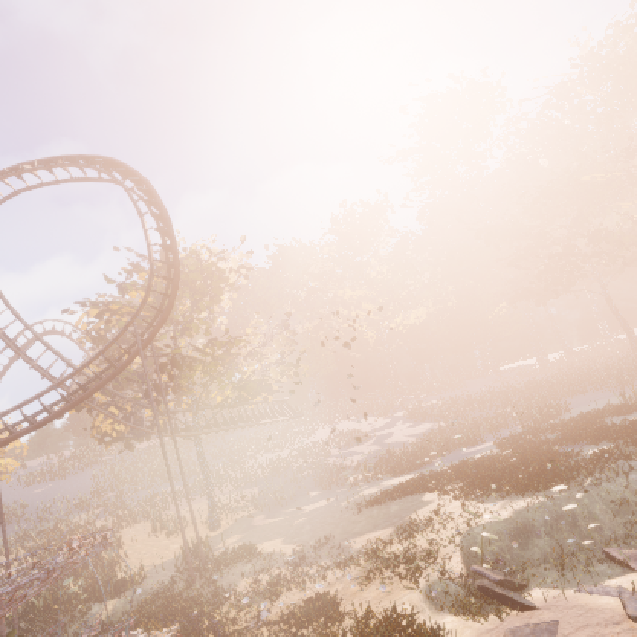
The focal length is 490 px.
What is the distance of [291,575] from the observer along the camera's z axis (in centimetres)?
1801

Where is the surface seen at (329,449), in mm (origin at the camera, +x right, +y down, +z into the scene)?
(837, 12300, 46869)

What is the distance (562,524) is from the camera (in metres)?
14.5

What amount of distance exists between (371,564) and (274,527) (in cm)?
1400

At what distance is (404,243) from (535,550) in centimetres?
5529

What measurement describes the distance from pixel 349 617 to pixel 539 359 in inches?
2388

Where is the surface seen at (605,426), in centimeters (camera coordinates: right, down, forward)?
(1335, 502, 2404)

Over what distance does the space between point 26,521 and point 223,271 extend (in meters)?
33.7

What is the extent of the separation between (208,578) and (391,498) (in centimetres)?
934

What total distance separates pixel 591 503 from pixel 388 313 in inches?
1772

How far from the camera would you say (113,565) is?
100 feet

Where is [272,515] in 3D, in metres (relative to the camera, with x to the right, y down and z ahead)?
(-3.18, 13.08, 33.15)

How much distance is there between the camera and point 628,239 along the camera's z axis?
168 ft

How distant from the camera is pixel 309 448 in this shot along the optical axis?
155 feet

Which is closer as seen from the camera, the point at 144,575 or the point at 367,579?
the point at 367,579

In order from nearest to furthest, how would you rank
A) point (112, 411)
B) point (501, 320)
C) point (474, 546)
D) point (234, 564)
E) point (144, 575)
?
point (474, 546) → point (234, 564) → point (144, 575) → point (112, 411) → point (501, 320)

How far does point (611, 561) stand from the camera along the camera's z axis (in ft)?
41.3

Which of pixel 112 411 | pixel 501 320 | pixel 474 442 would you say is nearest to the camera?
pixel 112 411

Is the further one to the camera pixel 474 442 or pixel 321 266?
pixel 321 266

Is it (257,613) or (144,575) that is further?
(144,575)

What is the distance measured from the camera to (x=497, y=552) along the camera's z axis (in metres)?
14.6

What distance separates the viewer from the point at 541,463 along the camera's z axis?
2083 centimetres

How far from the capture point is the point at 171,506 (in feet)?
138
